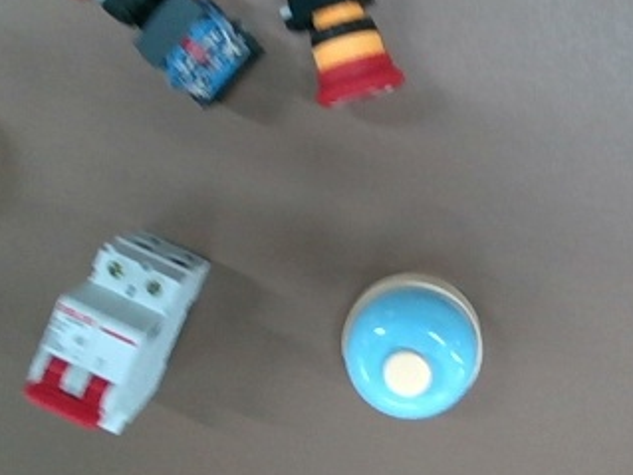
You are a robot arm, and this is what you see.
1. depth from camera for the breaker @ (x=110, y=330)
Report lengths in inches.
Around 12.5in
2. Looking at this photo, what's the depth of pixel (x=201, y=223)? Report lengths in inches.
Around 14.4in
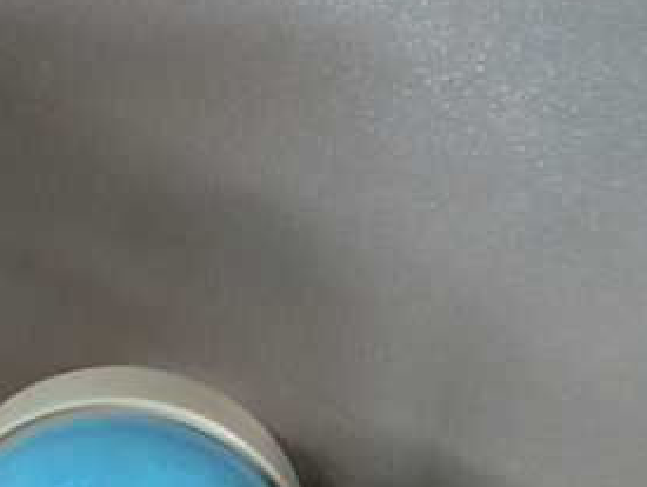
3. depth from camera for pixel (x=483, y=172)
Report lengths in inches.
Around 5.7in
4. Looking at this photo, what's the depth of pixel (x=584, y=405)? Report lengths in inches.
Around 6.2in
